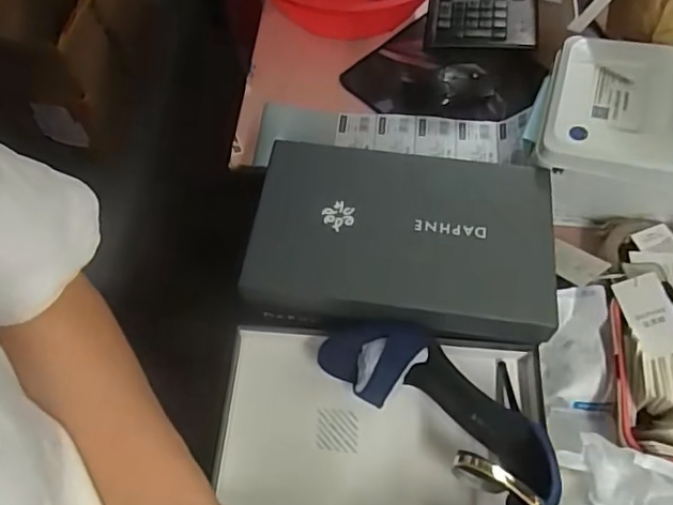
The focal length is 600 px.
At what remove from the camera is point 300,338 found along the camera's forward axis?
2.080ft

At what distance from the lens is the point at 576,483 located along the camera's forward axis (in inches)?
21.33

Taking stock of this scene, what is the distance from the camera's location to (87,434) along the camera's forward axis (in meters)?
0.33

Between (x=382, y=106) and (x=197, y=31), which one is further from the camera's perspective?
(x=197, y=31)

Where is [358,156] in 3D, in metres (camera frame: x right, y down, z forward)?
(0.024, -0.107, 0.646)

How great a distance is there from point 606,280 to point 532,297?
0.347 ft

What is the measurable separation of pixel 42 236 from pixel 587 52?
1.971 ft

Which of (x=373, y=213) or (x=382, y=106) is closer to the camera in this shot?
(x=373, y=213)

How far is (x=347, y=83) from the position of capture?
798 millimetres

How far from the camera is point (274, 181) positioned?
2.054ft

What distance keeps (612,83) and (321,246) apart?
0.36m

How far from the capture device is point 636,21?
749 millimetres

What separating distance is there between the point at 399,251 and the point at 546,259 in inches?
5.48

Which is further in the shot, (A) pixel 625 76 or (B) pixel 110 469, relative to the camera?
(A) pixel 625 76

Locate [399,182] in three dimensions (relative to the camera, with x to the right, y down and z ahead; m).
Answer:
(0.066, -0.076, 0.625)

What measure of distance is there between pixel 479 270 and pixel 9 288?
1.352ft

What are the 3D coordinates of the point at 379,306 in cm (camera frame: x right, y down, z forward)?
(4.0, 4.8, 56.9)

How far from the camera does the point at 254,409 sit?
62.3 centimetres

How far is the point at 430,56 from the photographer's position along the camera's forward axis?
2.680 feet

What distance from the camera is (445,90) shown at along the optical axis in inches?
29.84

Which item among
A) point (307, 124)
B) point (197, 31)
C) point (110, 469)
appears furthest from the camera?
point (197, 31)

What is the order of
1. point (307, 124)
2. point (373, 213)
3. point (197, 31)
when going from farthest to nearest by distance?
point (197, 31)
point (307, 124)
point (373, 213)

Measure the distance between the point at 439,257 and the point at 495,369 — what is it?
13.4 cm
